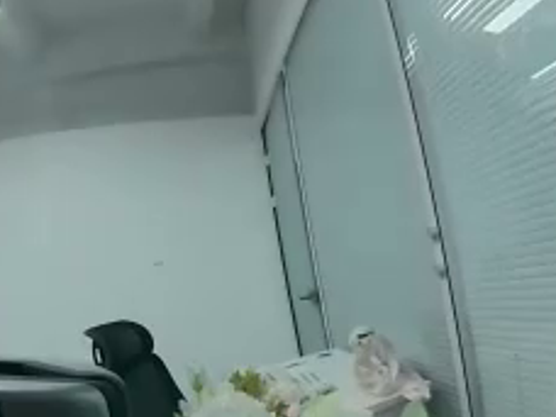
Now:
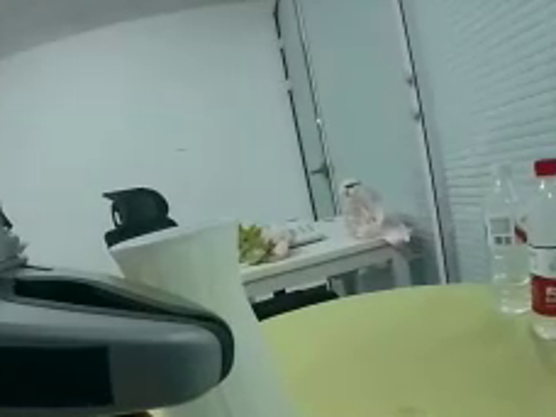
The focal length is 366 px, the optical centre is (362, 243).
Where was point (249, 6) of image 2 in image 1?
[237, 121]
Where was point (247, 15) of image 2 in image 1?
[235, 130]
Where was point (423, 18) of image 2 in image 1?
[451, 172]
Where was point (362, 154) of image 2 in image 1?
[358, 284]
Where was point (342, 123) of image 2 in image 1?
[341, 255]
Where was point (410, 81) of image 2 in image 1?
[436, 235]
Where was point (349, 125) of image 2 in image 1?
[351, 260]
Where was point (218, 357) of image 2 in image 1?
moved
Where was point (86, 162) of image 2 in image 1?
[58, 266]
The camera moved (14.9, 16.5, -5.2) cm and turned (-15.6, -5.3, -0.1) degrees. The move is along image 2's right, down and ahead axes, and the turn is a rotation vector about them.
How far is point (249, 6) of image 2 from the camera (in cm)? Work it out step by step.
In image 1: (237, 121)
Lens distortion: too large to triangulate
Depth ≈ 265.8 cm
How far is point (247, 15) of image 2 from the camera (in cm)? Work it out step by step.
In image 1: (235, 130)
Lens distortion: too large to triangulate
Depth ≈ 266.7 cm
